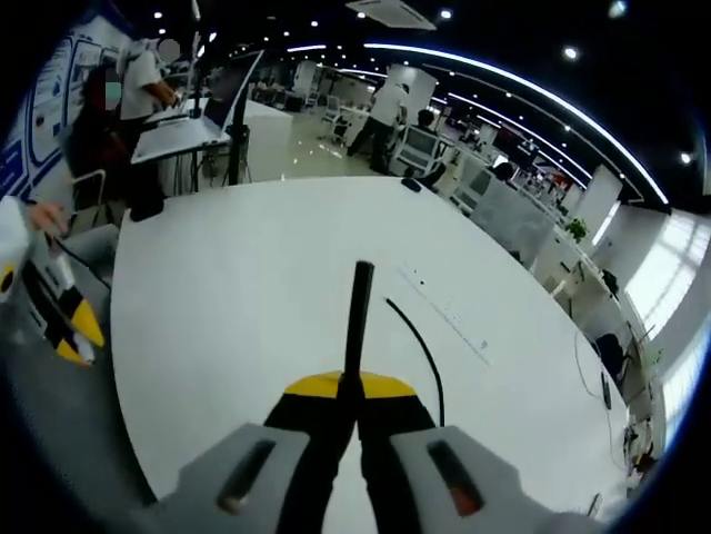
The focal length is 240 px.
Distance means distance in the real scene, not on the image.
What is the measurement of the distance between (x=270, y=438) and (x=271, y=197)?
618 mm

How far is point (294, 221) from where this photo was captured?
0.530 metres

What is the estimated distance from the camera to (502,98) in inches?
146.75

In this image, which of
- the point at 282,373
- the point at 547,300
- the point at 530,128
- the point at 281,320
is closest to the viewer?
the point at 282,373

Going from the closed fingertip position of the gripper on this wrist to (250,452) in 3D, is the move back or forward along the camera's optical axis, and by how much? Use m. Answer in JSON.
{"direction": "back", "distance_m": 0.080}

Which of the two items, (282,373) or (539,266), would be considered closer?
(282,373)

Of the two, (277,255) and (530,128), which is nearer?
(277,255)

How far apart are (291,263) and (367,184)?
54.0cm

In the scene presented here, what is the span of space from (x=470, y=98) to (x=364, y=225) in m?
6.481

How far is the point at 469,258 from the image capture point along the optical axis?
2.171ft

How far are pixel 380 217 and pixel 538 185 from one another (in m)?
6.362

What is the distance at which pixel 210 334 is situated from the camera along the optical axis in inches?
10.99

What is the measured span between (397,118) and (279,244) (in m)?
3.647

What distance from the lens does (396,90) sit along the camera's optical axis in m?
2.822

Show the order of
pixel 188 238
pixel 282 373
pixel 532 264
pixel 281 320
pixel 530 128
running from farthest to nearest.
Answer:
pixel 530 128
pixel 532 264
pixel 188 238
pixel 281 320
pixel 282 373

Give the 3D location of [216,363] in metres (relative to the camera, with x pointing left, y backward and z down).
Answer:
(0.183, -0.253, 0.123)

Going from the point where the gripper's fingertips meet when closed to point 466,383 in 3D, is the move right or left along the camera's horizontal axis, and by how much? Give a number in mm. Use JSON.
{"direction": "right", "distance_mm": 188}

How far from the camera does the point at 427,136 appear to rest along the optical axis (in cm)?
241.9

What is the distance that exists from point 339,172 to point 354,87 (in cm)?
388.2

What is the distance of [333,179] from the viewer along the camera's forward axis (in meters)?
0.788

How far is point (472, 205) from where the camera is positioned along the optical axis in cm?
216.6

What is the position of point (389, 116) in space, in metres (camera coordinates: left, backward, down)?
(-0.544, -3.102, -2.416)

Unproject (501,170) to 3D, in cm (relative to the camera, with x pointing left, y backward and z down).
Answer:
(-163.7, -207.7, -110.4)

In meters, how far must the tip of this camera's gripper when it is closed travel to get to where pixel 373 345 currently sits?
0.235

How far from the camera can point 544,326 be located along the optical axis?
53.2 cm

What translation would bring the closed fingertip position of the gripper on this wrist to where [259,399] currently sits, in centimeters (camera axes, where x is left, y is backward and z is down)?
(12.2, -11.5, 9.9)

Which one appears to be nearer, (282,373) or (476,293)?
(282,373)
